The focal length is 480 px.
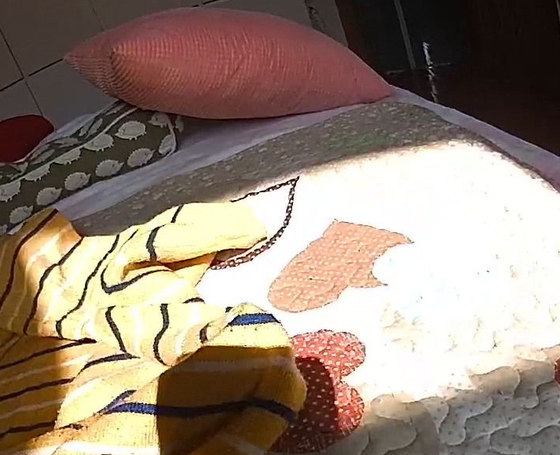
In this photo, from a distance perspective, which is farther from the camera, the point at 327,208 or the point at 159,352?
the point at 327,208

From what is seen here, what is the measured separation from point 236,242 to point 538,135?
184.9cm

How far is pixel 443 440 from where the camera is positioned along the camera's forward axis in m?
0.20

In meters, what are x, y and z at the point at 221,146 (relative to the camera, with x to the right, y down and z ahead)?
(-0.080, -0.117, 0.682)

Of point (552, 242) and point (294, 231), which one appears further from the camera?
point (294, 231)

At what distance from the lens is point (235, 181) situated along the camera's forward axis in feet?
1.71

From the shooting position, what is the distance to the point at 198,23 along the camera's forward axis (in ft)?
1.91

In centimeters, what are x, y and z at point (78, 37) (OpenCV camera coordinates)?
(-80.4, -88.2, 187.2)

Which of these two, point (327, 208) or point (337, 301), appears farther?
point (327, 208)

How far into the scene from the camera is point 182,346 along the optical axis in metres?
0.25

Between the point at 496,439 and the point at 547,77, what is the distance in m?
2.35

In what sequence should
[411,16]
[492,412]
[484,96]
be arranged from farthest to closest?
1. [411,16]
2. [484,96]
3. [492,412]

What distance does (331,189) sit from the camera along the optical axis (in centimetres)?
44.6

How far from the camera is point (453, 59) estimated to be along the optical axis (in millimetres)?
2976

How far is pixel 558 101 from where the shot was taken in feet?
6.54

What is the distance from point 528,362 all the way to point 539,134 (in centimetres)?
189.8

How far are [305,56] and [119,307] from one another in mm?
475

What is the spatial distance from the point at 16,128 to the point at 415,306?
1.29 metres

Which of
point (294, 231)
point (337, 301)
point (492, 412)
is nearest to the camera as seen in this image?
point (492, 412)

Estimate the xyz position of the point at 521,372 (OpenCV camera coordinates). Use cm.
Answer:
(12.9, 6.5, 22.3)

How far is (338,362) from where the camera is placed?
25.9 cm

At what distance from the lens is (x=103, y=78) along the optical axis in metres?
0.71

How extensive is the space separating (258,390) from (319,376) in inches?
2.32
